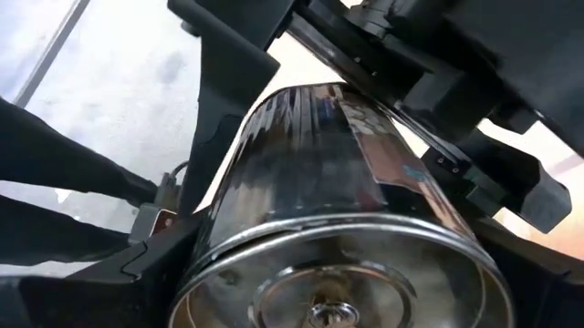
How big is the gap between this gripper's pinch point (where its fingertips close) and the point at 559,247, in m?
0.313

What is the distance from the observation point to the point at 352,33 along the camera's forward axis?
0.320 ft

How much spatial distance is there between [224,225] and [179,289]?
0.017m

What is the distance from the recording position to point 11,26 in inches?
54.51

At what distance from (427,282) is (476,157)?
0.070 m

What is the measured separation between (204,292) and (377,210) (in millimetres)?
46

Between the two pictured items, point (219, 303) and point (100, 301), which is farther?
point (219, 303)

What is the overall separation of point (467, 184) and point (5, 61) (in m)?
1.929

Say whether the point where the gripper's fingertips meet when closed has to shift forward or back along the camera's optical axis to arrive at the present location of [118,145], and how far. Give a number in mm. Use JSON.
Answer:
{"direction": "forward", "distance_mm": 1160}

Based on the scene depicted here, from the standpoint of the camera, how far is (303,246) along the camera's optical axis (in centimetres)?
6.5

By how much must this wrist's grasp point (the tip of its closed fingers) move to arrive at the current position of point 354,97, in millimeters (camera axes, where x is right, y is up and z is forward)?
(12, 44, 0)

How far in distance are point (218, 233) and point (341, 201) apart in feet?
0.093

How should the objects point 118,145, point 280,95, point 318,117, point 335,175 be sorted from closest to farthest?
1. point 335,175
2. point 318,117
3. point 280,95
4. point 118,145

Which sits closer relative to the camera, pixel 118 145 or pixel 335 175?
pixel 335 175

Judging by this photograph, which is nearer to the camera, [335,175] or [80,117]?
[335,175]

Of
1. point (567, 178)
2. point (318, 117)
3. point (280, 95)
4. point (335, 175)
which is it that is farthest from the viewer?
point (567, 178)

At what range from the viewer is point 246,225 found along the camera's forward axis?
64 mm

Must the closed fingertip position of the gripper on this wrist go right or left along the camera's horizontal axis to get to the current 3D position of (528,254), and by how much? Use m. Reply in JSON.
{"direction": "right", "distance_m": 0.043}

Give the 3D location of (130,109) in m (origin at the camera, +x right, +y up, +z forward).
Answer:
(-0.741, 0.255, 1.321)

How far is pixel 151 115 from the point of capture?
129.3 centimetres

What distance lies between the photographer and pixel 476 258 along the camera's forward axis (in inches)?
2.37

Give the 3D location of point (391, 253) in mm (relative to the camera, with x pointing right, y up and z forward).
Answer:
(22, -20, 68)

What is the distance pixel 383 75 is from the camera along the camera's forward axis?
4.04 inches

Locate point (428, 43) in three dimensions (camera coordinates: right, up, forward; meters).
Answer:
(0.037, 0.035, 0.082)

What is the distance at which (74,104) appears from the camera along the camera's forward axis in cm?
135.5

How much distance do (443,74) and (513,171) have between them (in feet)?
0.215

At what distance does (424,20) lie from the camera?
0.077 metres
